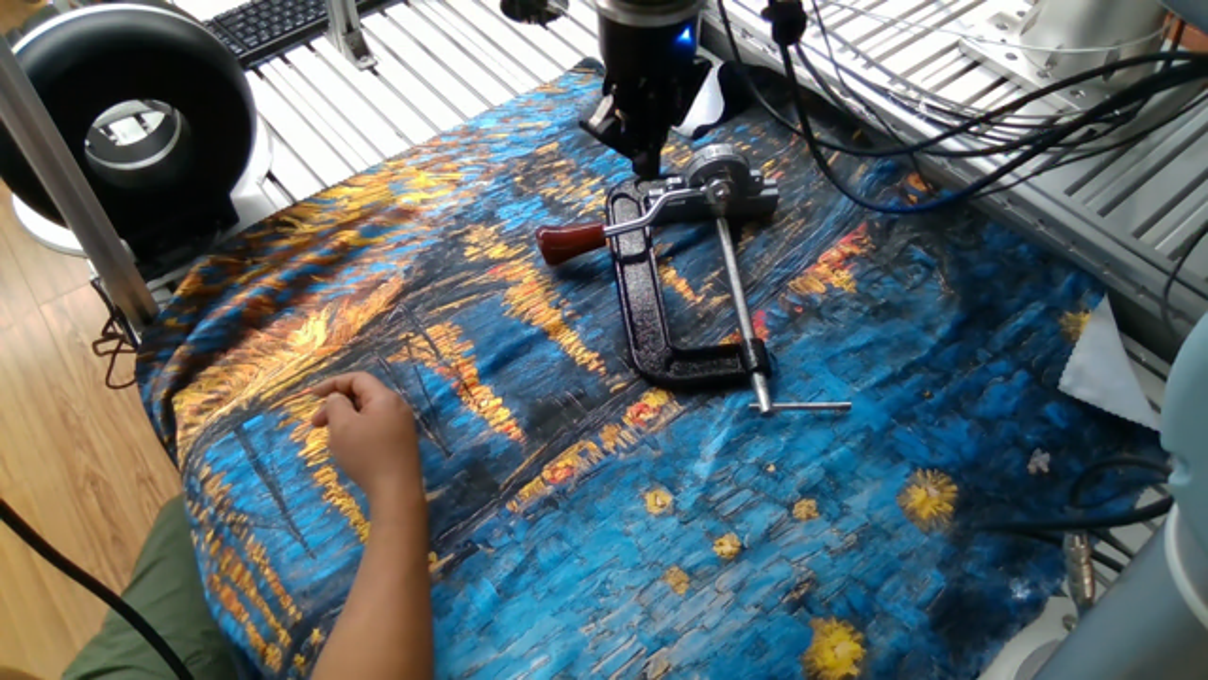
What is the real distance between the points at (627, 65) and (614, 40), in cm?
2.0
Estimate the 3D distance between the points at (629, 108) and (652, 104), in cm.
1.8
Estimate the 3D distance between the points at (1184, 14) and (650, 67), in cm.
34.5
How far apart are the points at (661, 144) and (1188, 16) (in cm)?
41.8
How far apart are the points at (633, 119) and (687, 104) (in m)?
0.058
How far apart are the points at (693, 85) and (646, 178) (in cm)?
8.8
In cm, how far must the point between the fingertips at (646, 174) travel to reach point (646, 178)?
0.9
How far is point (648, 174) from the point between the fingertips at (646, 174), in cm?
1.4
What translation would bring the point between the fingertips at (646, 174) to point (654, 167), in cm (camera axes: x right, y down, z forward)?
0.6, -0.3, -1.9
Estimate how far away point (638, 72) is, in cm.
63.7
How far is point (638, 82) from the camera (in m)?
0.661
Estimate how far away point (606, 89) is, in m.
0.666
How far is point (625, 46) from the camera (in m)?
0.623
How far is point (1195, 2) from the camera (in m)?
0.351
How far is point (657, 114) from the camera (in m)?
0.692
